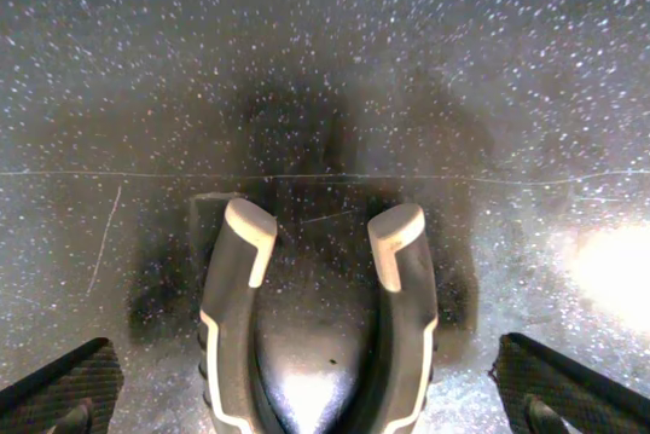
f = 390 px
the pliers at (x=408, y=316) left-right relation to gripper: right
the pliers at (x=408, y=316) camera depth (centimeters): 9
